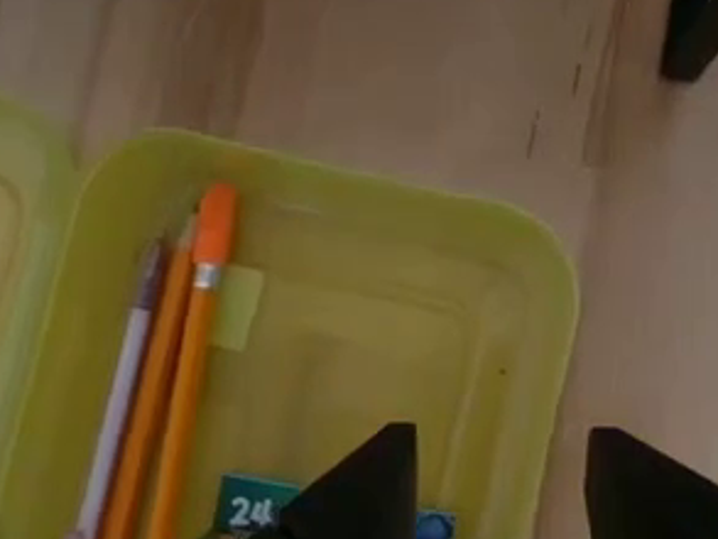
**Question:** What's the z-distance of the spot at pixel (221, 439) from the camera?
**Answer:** around 0.242 m

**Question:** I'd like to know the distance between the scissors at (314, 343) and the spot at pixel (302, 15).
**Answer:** I don't see any scissors in this image.

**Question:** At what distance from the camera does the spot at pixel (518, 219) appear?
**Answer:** around 0.213 m

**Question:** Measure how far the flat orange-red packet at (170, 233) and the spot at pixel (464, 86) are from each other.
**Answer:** I can't answer that: there isn't a flat orange-red packet in the photo.

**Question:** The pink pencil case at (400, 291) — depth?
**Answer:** I can't spot any pink pencil case.

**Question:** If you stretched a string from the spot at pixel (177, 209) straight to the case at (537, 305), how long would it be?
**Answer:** around 0.113 m

